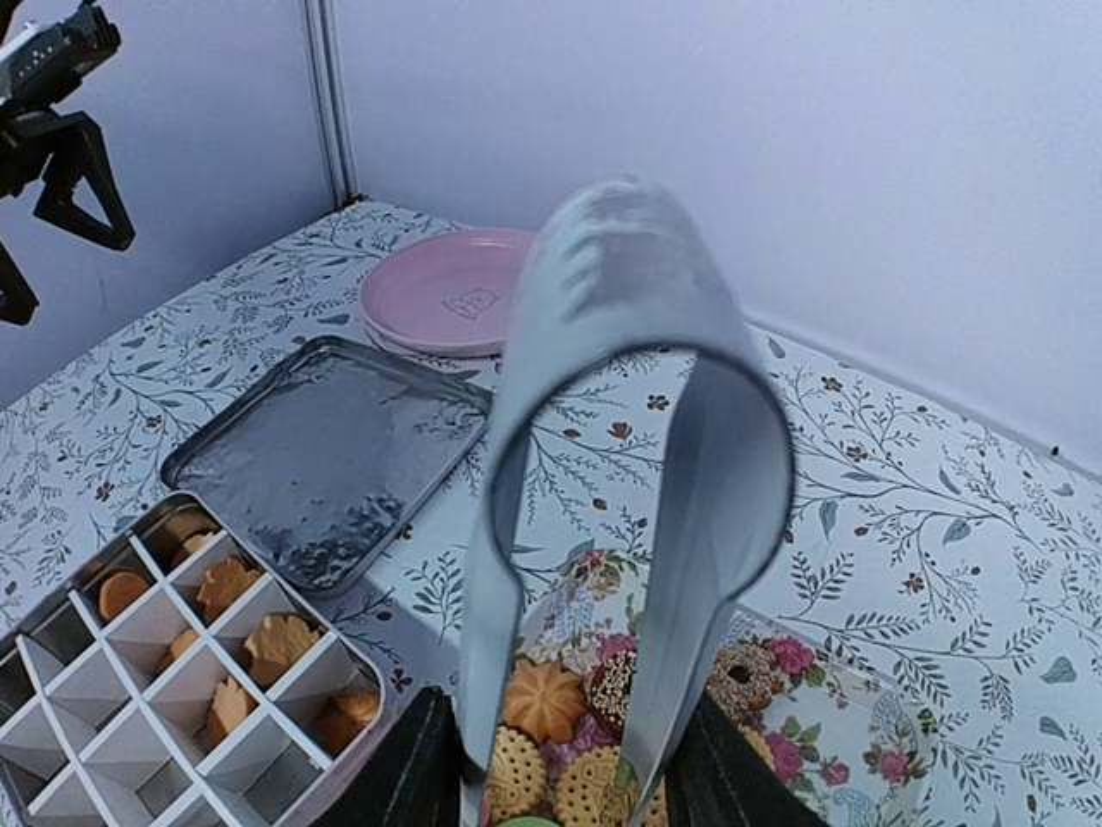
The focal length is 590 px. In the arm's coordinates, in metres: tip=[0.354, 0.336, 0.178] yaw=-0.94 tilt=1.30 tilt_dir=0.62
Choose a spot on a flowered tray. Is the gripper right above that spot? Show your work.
Flowered tray: at (851, 745)
Where the gripper would land: below the image
Offset right in the image ~ 0.139 m
Offset up in the image ~ 0.026 m
Image right, in the arm's axes = (cos(yaw), sin(yaw)) = (cos(-0.94), sin(-0.94)) = (0.590, -0.808)
Image up, in the arm's axes = (-sin(yaw), cos(yaw)) = (0.808, 0.590)
Move = offset right * image right + offset up * image up = 0.139 * (0.590, -0.808) + 0.026 * (0.808, 0.590) = (0.103, -0.097) m
Goal = tip + move = (0.354, 0.336) + (0.103, -0.097) = (0.457, 0.239) m
Distance to move = sqrt(0.103**2 + (-0.097)**2) = 0.141 m
Lined up (within 0.02 m)? 0.141 >= 0.02, so no
